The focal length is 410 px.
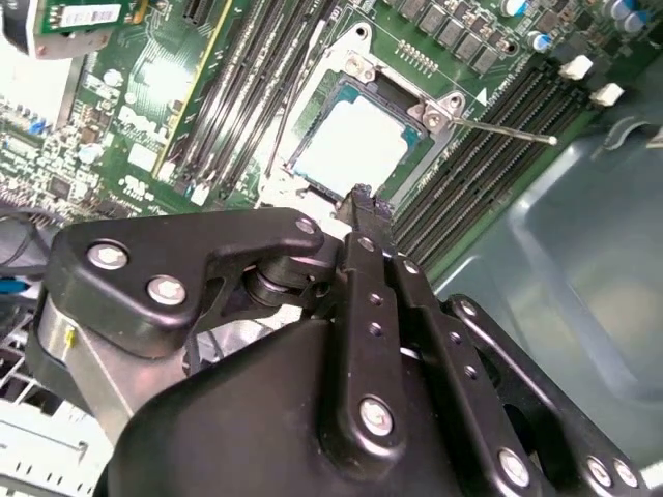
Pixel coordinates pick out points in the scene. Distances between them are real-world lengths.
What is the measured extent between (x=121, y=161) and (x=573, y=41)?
233 millimetres

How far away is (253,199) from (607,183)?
17.6 cm

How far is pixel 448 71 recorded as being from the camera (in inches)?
7.61

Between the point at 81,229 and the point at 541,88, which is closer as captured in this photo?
the point at 81,229

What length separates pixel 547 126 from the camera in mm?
202

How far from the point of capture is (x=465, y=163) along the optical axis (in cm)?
21.6

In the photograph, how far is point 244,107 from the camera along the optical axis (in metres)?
0.204

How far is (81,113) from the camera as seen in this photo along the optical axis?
21.3 centimetres

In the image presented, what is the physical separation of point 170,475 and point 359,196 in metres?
0.123

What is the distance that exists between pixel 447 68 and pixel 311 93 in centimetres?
6.5

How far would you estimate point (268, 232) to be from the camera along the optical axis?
10.3 cm

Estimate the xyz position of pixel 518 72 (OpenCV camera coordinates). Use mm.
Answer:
(89, -82, 192)

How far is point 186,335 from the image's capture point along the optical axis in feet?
0.233

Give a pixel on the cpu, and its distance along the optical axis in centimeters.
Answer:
(352,144), 20.6 centimeters

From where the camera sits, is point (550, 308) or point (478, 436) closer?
point (478, 436)

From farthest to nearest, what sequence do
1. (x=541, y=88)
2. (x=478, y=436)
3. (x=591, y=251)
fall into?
(x=541, y=88) → (x=591, y=251) → (x=478, y=436)

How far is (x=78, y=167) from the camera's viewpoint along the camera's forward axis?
230 mm

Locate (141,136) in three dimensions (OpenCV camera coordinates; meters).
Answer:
(-0.101, -0.059, 0.218)
